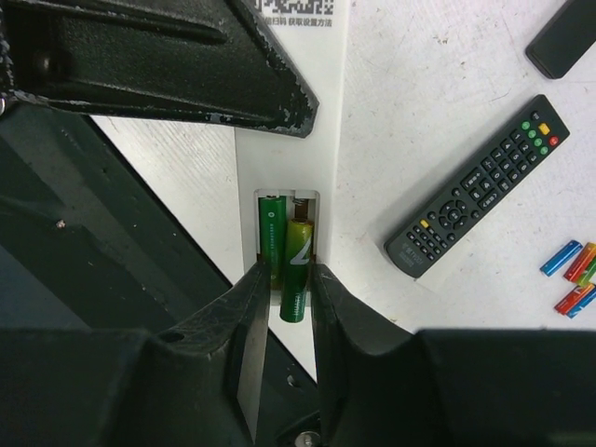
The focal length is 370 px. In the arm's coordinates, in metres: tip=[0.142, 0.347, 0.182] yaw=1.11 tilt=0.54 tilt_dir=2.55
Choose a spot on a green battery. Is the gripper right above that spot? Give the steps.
Green battery: at (299, 237)
Where the gripper would land: (288, 268)
Error right in the image ≈ 0.004 m
Error up in the image ≈ 0.015 m
Image right, in the arm's axes = (cos(yaw), sin(yaw)) = (cos(1.11), sin(1.11)) = (0.445, 0.896)
Image up, in the arm's axes = (-sin(yaw), cos(yaw)) = (-0.896, 0.445)
Move = error right × image right + error up × image up = 0.004 × (0.445, 0.896) + 0.015 × (-0.896, 0.445) = (-0.012, 0.010) m
Goal = tip + move = (0.142, 0.347) + (-0.012, 0.010) = (0.130, 0.357) m
Length of the move = √((-0.012)² + 0.010²) = 0.016 m
Lined up (within 0.02 m)? 0.016 < 0.02, so yes
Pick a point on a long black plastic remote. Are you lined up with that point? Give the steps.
Long black plastic remote: at (535, 132)
Where the gripper would land: (288, 268)
Error right in the image ≈ 0.217 m
Error up in the image ≈ 0.040 m
Image right, in the arm's axes = (cos(yaw), sin(yaw)) = (cos(1.11), sin(1.11)) = (0.445, 0.896)
Image up, in the arm's axes = (-sin(yaw), cos(yaw)) = (-0.896, 0.445)
Move = error right × image right + error up × image up = 0.217 × (0.445, 0.896) + 0.040 × (-0.896, 0.445) = (0.061, 0.212) m
Goal = tip + move = (0.142, 0.347) + (0.061, 0.212) = (0.203, 0.559) m
Length of the move = √(0.061² + 0.212²) = 0.221 m
Lined up (within 0.02 m)? 0.221 ≥ 0.02, so no
